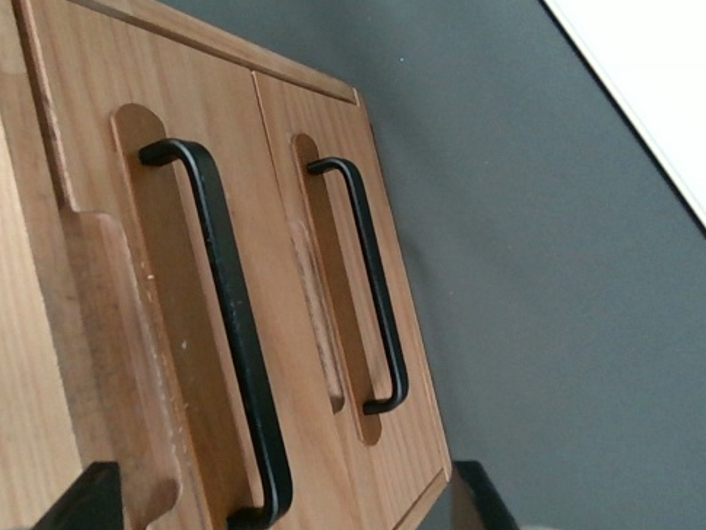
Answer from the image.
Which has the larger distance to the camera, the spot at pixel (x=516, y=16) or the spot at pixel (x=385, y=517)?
The spot at pixel (x=516, y=16).
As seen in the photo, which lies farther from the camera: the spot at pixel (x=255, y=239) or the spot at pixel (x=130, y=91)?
The spot at pixel (x=255, y=239).
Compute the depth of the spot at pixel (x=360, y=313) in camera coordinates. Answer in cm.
~39.3 cm.
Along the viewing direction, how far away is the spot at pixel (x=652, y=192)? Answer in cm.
~40.2 cm.
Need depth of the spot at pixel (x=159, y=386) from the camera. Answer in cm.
~22.3 cm.
